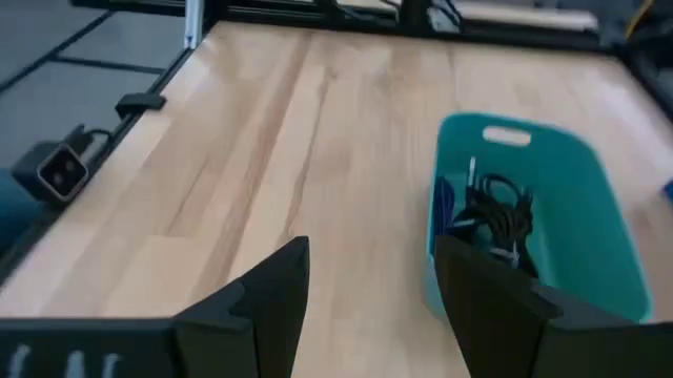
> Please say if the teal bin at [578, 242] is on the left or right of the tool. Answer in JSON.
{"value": "right"}
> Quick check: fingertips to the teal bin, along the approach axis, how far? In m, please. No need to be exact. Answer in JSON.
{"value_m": 0.17}
